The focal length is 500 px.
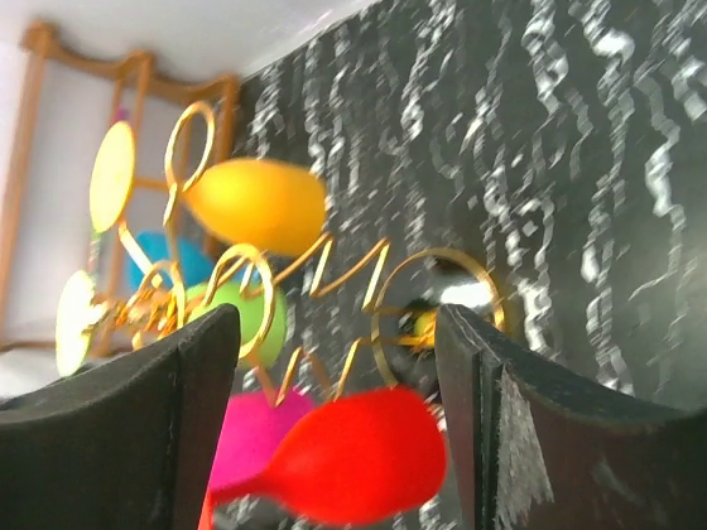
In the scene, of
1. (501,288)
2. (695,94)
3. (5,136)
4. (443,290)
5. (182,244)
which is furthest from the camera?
(5,136)

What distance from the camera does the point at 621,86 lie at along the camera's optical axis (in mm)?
400

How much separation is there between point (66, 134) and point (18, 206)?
15.5cm

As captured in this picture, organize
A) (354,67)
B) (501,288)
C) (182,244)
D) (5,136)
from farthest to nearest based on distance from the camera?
(5,136) → (182,244) → (354,67) → (501,288)

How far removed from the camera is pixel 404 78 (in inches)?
22.77

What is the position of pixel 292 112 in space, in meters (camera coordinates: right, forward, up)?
(-0.091, 0.736, 0.226)

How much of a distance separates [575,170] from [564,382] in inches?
15.25

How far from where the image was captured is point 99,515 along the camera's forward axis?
2.80 inches

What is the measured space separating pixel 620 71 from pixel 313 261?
1.334ft

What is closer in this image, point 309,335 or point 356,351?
point 356,351

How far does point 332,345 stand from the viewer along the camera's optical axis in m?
0.621

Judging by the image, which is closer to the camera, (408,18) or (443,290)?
(443,290)

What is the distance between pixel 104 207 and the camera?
1.151 ft

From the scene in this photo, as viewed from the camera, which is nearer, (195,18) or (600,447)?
(600,447)

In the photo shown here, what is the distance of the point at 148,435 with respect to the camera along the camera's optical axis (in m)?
0.086

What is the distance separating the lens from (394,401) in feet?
1.038

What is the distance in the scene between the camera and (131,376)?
0.288 ft

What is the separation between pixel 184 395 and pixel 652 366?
371mm

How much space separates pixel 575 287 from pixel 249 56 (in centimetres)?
64.3

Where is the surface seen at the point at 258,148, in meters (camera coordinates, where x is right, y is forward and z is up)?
(-0.152, 0.793, 0.187)

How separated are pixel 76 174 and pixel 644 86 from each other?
0.857m

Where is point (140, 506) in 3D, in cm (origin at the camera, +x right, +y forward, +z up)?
(-3.5, 8.3, -4.0)

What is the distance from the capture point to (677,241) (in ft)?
1.183
